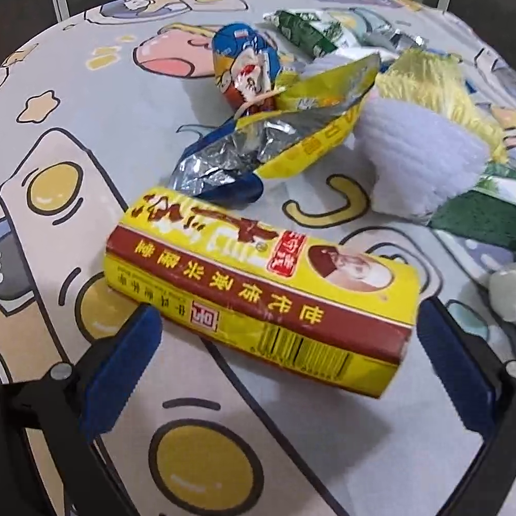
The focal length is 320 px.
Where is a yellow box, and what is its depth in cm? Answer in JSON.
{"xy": [318, 309], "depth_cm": 10.1}
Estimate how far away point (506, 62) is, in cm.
95.8
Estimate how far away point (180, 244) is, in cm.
11.3
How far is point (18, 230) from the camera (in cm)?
15.2
